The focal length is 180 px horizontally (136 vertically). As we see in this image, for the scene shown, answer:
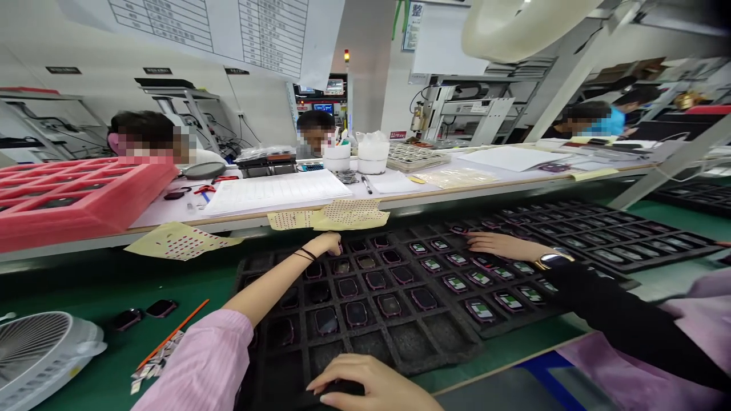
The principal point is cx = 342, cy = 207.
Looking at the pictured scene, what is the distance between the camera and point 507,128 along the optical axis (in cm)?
366.3

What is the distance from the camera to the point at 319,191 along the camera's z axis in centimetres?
42.6

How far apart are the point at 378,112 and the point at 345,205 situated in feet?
11.026

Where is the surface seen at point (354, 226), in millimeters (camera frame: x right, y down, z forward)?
(30, 63, 453)

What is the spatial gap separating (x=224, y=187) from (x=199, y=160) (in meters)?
0.908

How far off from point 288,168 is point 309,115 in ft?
1.582

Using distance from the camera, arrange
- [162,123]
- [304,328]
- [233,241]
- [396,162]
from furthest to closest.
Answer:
[162,123] > [396,162] > [233,241] > [304,328]

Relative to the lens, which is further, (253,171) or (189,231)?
(253,171)

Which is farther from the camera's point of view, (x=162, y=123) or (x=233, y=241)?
(x=162, y=123)

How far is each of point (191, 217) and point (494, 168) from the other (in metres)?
0.817

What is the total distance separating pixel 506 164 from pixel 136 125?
1.398 metres

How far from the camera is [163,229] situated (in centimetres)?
32.8

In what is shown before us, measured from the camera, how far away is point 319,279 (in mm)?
429

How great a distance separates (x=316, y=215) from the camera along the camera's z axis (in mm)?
393

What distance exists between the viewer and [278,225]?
0.391m

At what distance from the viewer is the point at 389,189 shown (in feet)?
1.448

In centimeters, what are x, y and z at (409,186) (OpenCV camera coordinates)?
(16.7, -6.9, 45.5)

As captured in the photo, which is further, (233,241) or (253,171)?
(253,171)

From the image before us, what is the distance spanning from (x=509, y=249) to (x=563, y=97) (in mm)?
1018

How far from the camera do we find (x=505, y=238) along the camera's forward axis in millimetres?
427

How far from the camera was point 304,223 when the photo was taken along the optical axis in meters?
0.407

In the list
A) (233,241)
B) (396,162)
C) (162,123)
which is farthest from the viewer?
(162,123)

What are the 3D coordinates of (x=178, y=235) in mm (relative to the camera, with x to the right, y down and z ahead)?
(-315, 73, 349)
